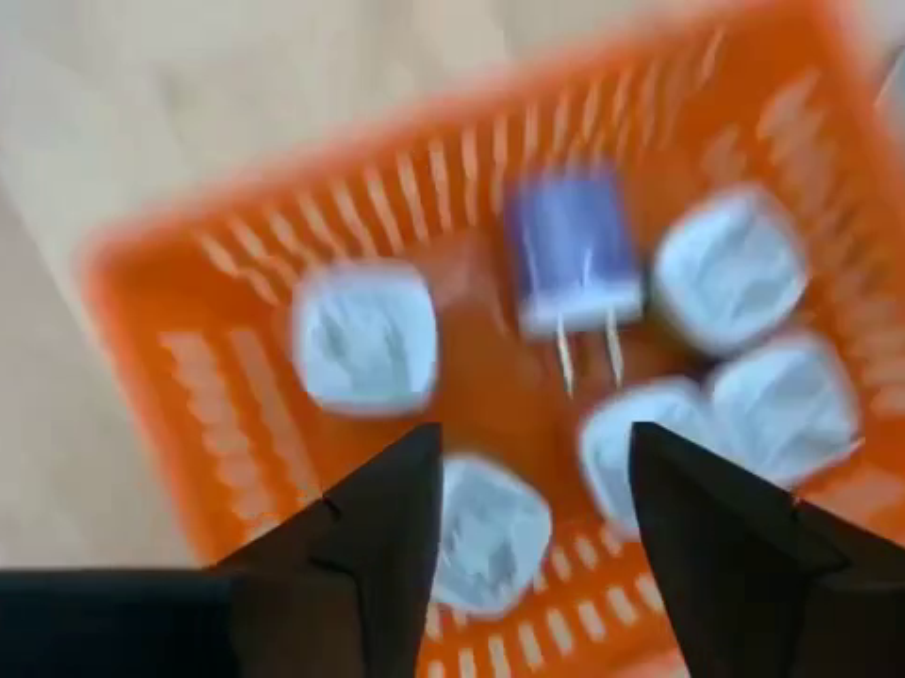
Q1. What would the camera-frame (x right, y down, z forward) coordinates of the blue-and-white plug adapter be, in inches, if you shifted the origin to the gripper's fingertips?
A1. [0.5, -1.2, 1.1]

